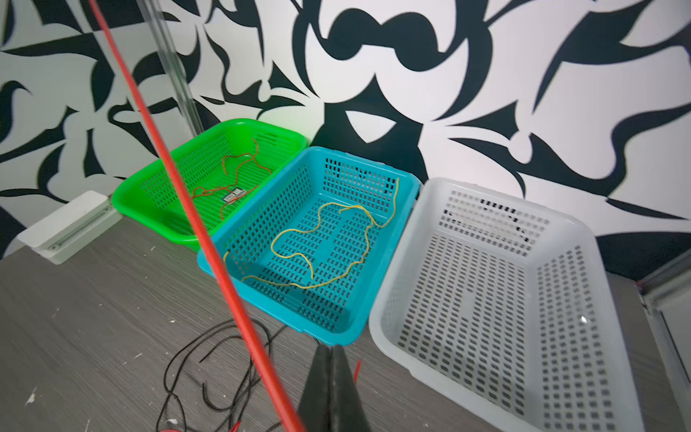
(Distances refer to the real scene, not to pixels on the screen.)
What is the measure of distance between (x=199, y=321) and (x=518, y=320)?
514 millimetres

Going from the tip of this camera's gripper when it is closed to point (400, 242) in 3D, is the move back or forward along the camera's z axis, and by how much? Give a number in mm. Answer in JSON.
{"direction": "forward", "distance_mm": 266}

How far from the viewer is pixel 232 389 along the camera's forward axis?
332 millimetres

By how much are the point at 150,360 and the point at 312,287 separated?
0.255 m

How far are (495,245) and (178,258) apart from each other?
624mm

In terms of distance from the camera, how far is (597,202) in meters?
0.427

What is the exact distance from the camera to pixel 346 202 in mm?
571

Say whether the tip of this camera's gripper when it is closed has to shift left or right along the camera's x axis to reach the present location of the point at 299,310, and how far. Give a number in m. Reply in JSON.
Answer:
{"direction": "left", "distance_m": 0.055}

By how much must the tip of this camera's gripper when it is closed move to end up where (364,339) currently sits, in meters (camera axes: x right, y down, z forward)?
(0.049, 0.125, 0.279)

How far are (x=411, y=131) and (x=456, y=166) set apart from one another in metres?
0.116

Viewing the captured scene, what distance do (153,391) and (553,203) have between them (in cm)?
72.5

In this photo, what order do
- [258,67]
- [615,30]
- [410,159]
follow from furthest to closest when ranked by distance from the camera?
1. [258,67]
2. [410,159]
3. [615,30]

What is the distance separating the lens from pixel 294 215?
20.83 inches

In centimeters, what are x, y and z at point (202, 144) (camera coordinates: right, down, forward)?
(-32.0, -16.8, 59.7)

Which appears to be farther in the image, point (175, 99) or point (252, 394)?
point (175, 99)

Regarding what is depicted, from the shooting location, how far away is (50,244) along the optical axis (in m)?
0.445

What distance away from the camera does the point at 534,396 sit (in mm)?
316

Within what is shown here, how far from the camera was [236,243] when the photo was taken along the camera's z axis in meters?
0.406

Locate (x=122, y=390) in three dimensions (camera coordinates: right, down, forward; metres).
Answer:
(-0.289, 0.221, 0.332)

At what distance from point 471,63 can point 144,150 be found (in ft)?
2.735

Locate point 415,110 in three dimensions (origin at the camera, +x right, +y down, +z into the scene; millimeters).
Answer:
(166, -201, 485)

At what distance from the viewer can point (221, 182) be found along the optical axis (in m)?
0.620

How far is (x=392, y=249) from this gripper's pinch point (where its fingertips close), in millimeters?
273

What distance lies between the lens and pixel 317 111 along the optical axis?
59.1cm

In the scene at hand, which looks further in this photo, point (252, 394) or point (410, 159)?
point (410, 159)

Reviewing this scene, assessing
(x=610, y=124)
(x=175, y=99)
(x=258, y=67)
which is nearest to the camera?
(x=610, y=124)

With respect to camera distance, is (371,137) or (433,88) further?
(371,137)
